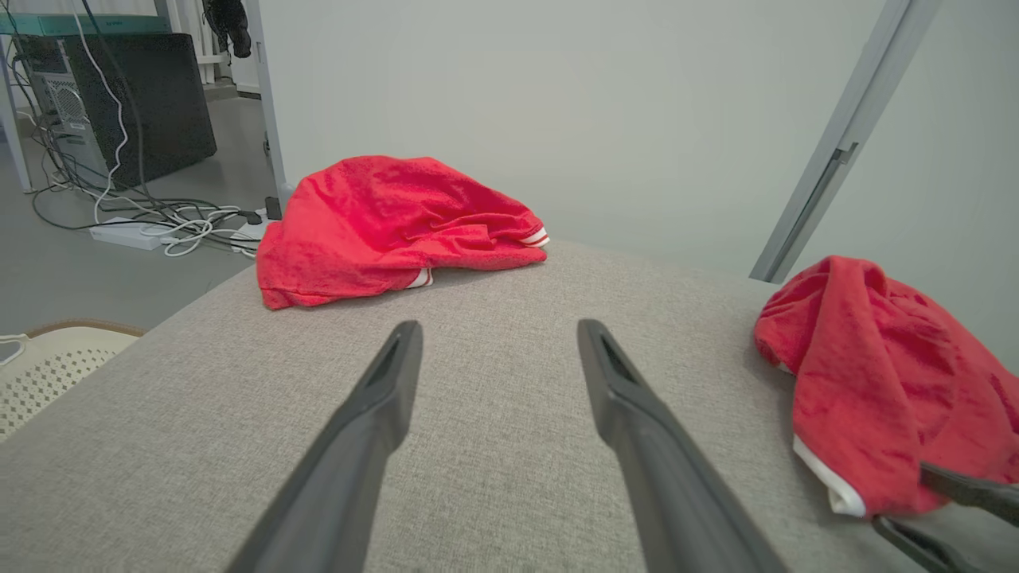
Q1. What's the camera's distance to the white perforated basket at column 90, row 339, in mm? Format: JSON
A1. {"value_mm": 575}

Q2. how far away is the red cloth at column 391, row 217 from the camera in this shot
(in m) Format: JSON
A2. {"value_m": 0.358}

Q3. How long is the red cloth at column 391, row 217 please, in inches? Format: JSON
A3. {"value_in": 8.9}

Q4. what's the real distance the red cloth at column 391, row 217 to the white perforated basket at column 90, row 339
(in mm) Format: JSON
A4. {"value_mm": 598}

